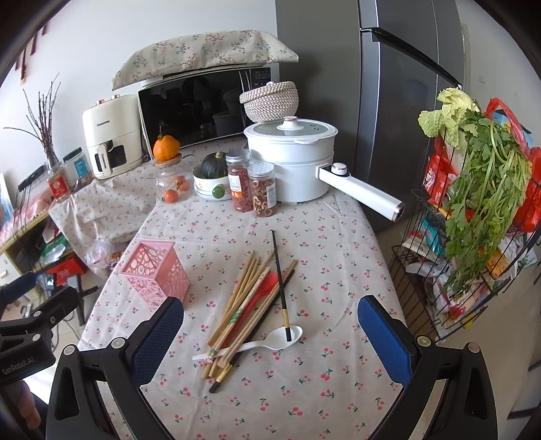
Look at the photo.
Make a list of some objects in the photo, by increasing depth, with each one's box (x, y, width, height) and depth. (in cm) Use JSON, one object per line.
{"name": "wooden chopstick", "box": [209, 269, 86, 124], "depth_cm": 22.5}
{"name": "wooden chopstick", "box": [218, 260, 79, 108], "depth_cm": 24.6}
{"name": "wooden chopstick", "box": [209, 266, 61, 91], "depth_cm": 25.1}
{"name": "white plastic spoon", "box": [192, 326, 111, 34], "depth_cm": 27.4}
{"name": "wooden chopstick", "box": [207, 251, 67, 96], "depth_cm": 29.6}
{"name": "pink utensil holder", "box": [120, 241, 70, 66], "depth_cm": 33.6}
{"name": "white electric pot", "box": [244, 116, 160, 105], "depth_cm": 41.4}
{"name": "clear plastic jar", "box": [248, 160, 29, 57], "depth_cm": 41.6}
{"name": "clear plastic jar", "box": [226, 149, 27, 63], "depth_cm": 42.5}
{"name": "woven basket", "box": [239, 82, 60, 41], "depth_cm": 46.1}
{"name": "orange pumpkin", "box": [153, 135, 27, 26], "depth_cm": 47.4}
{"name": "black microwave oven", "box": [138, 65, 134, 91], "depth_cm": 53.5}
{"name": "clear plastic jar", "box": [154, 153, 40, 50], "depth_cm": 55.3}

